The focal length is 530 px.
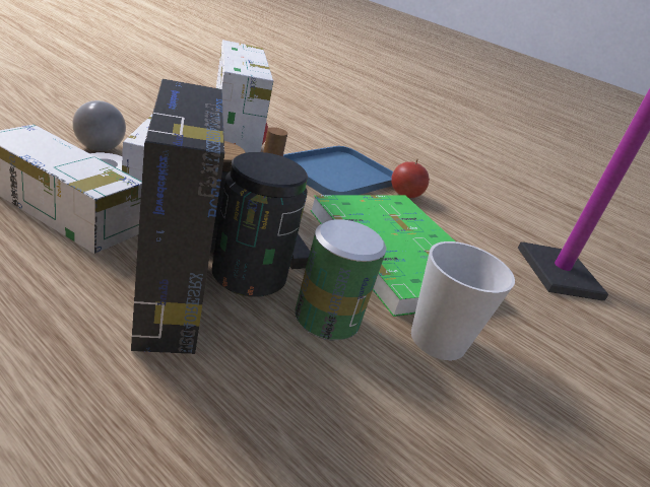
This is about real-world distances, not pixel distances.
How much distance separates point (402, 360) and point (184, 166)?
308 mm

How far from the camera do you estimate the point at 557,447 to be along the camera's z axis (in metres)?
0.509

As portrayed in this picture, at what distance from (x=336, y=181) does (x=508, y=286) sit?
0.430 metres

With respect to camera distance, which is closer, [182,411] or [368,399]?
[182,411]

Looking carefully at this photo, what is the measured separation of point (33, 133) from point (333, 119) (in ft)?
2.272

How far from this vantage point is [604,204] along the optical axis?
74.5 centimetres

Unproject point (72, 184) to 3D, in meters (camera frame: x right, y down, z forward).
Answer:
(-0.272, -0.064, 0.576)

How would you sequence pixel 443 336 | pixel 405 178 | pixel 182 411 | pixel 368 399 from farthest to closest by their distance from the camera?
1. pixel 405 178
2. pixel 443 336
3. pixel 368 399
4. pixel 182 411

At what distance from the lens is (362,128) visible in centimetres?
120.8

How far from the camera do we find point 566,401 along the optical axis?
0.570m

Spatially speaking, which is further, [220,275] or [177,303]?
[220,275]

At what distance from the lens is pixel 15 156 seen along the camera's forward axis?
603 mm

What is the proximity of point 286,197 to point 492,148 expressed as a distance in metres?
0.914

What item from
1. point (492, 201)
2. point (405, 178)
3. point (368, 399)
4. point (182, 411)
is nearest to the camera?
point (182, 411)

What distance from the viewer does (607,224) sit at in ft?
3.449

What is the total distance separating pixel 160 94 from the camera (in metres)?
0.475

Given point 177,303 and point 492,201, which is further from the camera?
point 492,201

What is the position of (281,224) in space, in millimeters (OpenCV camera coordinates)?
(-44, -19, 549)

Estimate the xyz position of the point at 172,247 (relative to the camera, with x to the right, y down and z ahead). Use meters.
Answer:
(-0.125, 0.003, 0.436)

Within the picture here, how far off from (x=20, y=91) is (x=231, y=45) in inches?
17.56

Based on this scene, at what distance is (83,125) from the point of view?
0.763 m

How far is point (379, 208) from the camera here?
80.7 centimetres

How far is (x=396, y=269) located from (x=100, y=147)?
0.470 metres
